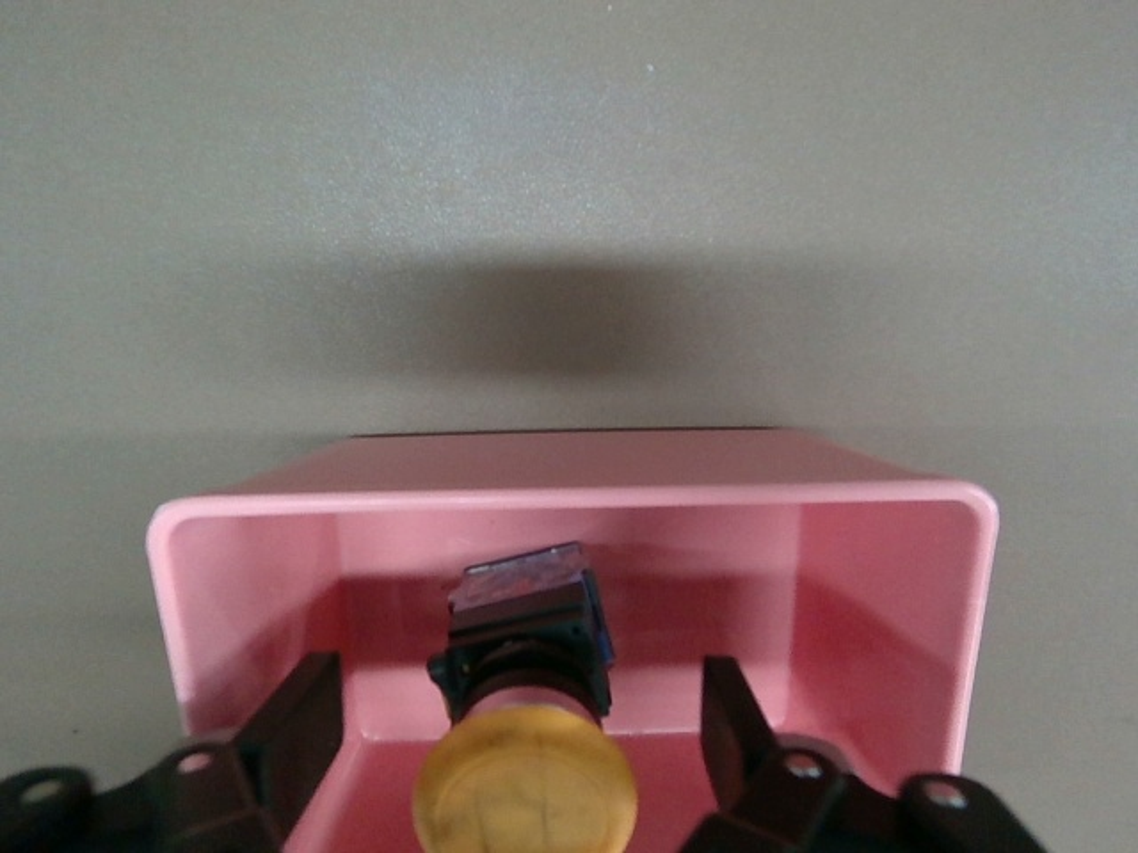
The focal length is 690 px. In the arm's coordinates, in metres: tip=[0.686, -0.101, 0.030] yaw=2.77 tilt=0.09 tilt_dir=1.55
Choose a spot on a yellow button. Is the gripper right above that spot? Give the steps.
Yellow button: pixel (523, 777)
Where the gripper would land: (528, 679)
Gap right in the picture ≈ 0.000 m
Gap up in the picture ≈ 0.013 m (as if seen from straight overhead; perspective puts the point's pixel below the landing spot)
Picture right, in the arm's axes = (cos(yaw), sin(yaw)) = (cos(2.77), sin(2.77)) = (-0.932, 0.363)
Picture up, in the arm's axes = (-sin(yaw), cos(yaw)) = (-0.363, -0.932)
Move = gap right · picture right + gap up · picture up = 0.000 · (-0.932, 0.363) + 0.013 · (-0.363, -0.932) = (-0.005, -0.012) m
New position = tip + move = (0.686, -0.101) + (-0.005, -0.012) = (0.681, -0.113) m
Length of the move = √((-0.005)² + (-0.012)²) = 0.013 m
Lined up (within 0.02 m)? 0.013 < 0.02, so yes
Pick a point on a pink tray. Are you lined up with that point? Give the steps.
Pink tray: pixel (804, 558)
Where the gripper would land: (528, 679)
Gap right in the picture ≈ 0.076 m
Gap up in the picture ≈ 0.017 m
Picture right, in the arm's axes = (cos(yaw), sin(yaw)) = (cos(2.77), sin(2.77)) = (-0.932, 0.363)
Picture up, in the arm's axes = (-sin(yaw), cos(yaw)) = (-0.363, -0.932)
Move = gap right · picture right + gap up · picture up = 0.076 · (-0.932, 0.363) + 0.017 · (-0.363, -0.932) = (-0.077, 0.012) m
New position = tip + move = (0.686, -0.101) + (-0.077, 0.012) = (0.609, -0.089) m
Length of the move = √((-0.077)² + 0.012²) = 0.078 m
Lined up (within 0.02 m)? 0.078 ≥ 0.02, so no
